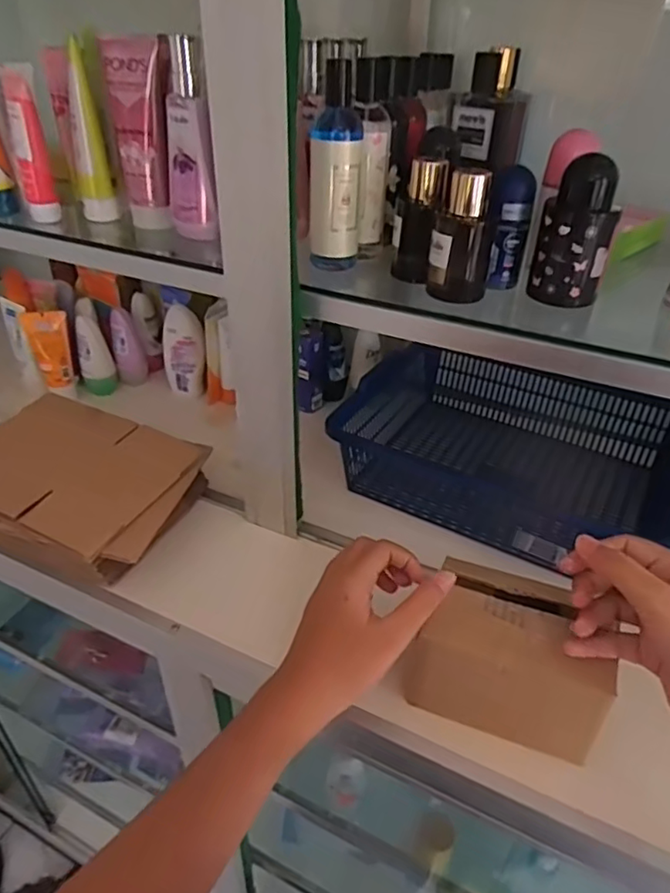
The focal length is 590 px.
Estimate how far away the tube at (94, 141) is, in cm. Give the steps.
Endpoints: (69, 39), (108, 223)
Physical span ≈ 18.0 cm
Span in the image = √((108 - 69)² + (223 - 39)²) = 188 px
Distance = focal length · physical span / span in the image = 590 · 18.0 / 188 = 56.5 cm
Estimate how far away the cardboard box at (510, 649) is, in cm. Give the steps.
Endpoints: (423, 626), (615, 696)
Physical span ≈ 14.5 cm
Span in the image = √((615 - 423)² + (696 - 626)²) = 204 px
Distance = focal length · physical span / span in the image = 590 · 14.5 / 204 = 41.9 cm
